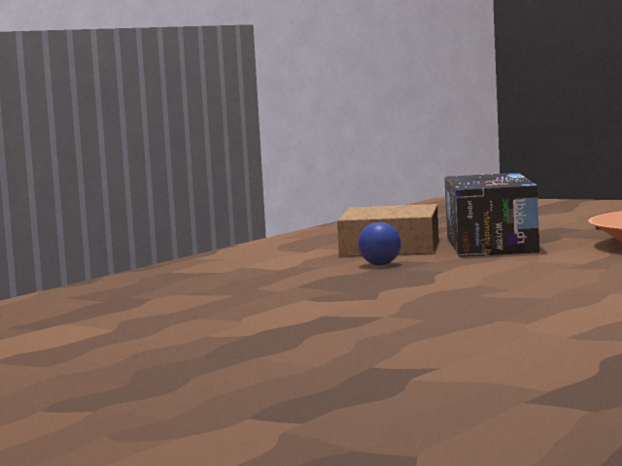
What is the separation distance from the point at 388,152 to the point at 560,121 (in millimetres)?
2455

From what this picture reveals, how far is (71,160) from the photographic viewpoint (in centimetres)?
171.5

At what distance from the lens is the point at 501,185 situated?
1337 millimetres

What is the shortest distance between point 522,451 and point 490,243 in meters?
0.651

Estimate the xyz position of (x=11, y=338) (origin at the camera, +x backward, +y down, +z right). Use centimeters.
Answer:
(-106.2, 7.9, -22.4)

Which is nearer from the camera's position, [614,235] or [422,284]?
[422,284]

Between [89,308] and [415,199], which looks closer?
[89,308]

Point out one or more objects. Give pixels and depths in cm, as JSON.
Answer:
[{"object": "ball", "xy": [379, 244], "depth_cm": 129.4}]

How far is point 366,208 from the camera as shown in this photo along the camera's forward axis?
4.802 feet

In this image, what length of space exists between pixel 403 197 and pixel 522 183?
3.131 metres

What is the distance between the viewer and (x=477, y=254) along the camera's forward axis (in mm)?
1338

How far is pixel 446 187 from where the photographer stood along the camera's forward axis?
1.443 meters

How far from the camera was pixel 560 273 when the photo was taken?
47.85 inches

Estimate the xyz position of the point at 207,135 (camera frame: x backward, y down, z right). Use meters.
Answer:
(-1.930, -0.133, -0.140)

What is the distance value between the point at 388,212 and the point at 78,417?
2.146 feet

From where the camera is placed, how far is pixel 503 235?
52.58 inches

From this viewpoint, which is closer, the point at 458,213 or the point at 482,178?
the point at 458,213

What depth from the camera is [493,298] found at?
1.114m
